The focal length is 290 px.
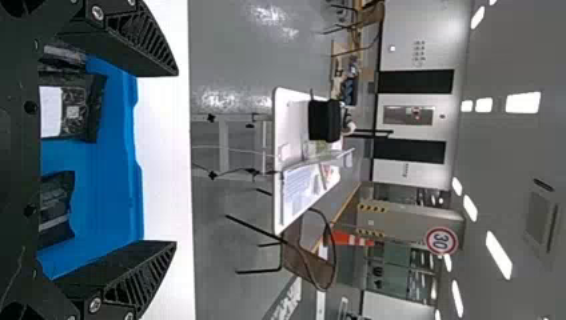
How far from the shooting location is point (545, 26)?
3.74m

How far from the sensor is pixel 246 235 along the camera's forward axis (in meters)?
2.40

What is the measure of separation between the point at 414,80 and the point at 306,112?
7.99 meters

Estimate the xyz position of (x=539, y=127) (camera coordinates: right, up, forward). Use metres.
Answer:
(3.265, 0.404, 3.641)

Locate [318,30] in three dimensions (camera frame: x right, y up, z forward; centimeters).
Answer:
(45.2, 166.9, 371.6)

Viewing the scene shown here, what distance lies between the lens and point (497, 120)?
522.1cm

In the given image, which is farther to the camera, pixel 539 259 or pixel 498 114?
pixel 498 114

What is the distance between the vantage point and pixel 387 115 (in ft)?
29.21

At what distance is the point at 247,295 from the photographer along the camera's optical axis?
98.27 inches

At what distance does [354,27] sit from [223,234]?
10.987 ft

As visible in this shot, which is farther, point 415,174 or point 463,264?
point 415,174

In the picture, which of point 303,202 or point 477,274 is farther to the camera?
point 477,274

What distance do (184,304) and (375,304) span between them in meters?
10.12

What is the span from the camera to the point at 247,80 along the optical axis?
223.5 centimetres

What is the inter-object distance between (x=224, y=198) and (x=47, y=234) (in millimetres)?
1756

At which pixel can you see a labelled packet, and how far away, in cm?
(83, 110), 34.8 cm

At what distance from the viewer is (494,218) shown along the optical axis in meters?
5.01

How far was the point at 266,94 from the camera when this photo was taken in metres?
2.55
